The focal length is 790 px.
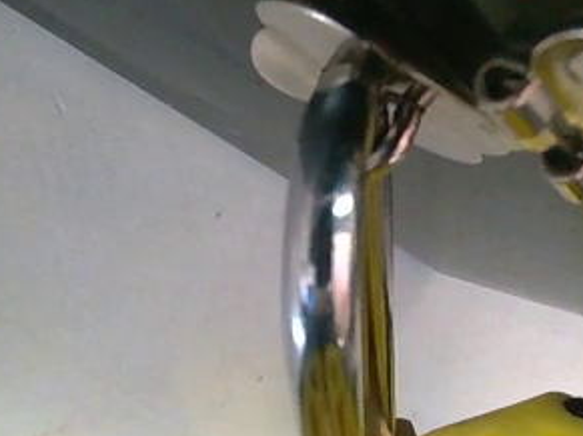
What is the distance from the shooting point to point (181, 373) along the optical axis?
0.137 metres

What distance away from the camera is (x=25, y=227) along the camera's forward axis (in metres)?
0.110

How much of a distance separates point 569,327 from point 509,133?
211 millimetres

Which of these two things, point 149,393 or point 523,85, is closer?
point 523,85

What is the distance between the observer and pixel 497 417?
13.8 centimetres

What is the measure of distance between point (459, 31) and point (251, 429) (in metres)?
0.114

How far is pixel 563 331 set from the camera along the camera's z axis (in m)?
0.251

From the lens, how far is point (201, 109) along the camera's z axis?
113mm

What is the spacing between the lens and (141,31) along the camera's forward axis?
3.48 inches

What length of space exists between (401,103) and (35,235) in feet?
0.221

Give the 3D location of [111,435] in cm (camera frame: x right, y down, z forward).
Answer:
(-2.9, 3.5, 12.9)

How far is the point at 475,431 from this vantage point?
13.4 cm

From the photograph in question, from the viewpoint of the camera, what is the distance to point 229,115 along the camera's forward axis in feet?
0.359

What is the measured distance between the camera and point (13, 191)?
0.353 feet

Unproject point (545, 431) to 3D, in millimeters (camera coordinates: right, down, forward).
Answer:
(46, 38, 137)

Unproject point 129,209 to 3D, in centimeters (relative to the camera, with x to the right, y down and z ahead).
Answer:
(-2.4, -0.1, 12.1)

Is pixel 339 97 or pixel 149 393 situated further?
pixel 149 393

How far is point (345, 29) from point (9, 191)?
66 mm

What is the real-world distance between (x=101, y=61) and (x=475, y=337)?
136 mm

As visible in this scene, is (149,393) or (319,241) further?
(149,393)

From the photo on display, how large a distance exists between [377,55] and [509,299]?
17.2 cm
